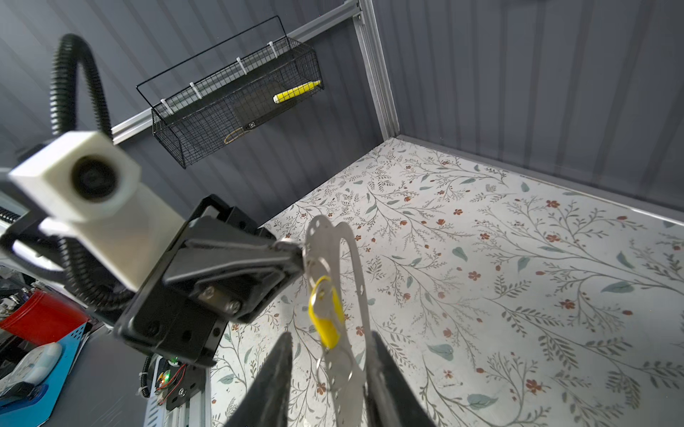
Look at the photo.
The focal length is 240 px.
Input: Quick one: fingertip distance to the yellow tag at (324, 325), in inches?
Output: approximately 0.8 inches
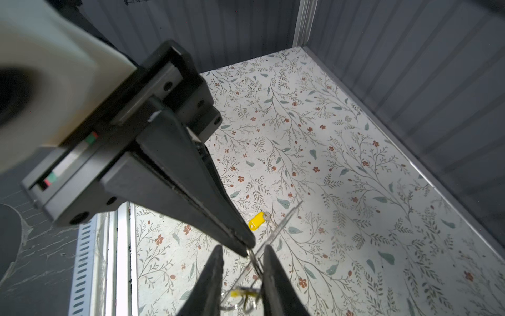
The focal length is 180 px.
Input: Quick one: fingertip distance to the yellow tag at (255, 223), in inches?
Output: approximately 13.0 inches
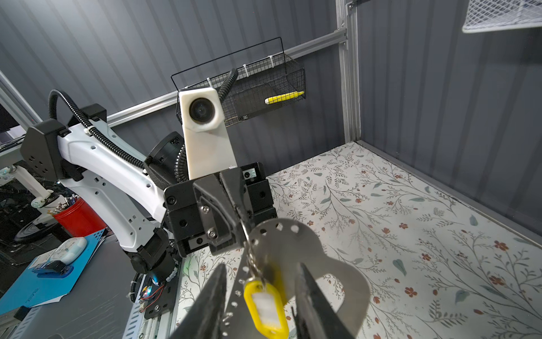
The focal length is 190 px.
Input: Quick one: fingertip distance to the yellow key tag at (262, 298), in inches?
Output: approximately 0.5 inches
